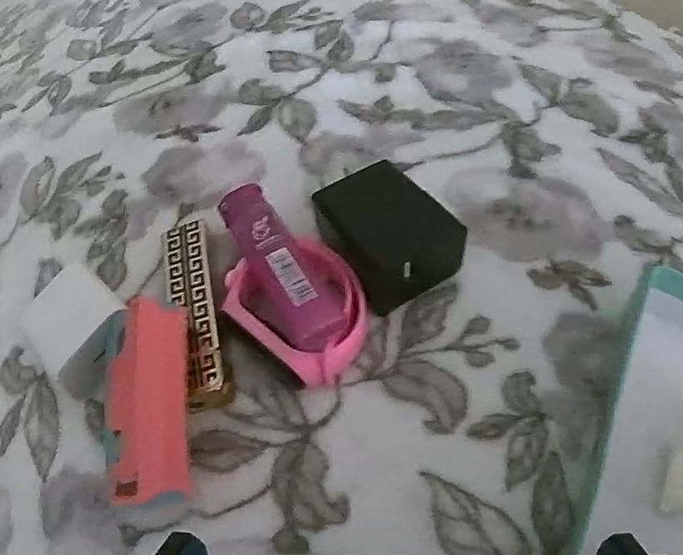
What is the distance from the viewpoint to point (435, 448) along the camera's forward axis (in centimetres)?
17.3

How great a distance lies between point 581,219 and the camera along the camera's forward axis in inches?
8.81

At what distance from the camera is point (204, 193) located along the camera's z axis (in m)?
0.25

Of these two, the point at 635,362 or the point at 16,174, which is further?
the point at 16,174

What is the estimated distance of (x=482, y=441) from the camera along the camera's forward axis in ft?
0.57

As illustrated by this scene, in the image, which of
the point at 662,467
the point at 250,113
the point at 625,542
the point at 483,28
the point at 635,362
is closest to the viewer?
the point at 625,542

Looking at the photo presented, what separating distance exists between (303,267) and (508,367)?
0.09m

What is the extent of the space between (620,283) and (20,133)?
384 millimetres

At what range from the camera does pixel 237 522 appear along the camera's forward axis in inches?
6.44

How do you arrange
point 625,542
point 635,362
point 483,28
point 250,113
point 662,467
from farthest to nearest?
1. point 483,28
2. point 250,113
3. point 635,362
4. point 662,467
5. point 625,542

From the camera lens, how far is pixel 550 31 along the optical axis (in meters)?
0.32

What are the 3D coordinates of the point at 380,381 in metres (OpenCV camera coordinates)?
(0.015, 0.039, 0.188)

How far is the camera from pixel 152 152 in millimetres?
271

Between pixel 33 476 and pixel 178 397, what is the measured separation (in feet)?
0.29

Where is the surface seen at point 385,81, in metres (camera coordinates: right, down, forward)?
(0.023, -0.116, 0.286)

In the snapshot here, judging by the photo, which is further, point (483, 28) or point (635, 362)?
point (483, 28)

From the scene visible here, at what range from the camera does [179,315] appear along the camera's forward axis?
173mm

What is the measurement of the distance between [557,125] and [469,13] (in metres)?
0.14

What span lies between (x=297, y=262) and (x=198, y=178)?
3.92 inches

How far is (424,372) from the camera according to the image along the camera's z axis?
18.9cm

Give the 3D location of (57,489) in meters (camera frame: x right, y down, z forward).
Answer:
(-0.119, 0.078, 0.174)

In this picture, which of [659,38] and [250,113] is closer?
[250,113]

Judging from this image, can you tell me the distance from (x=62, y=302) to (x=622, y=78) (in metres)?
0.34
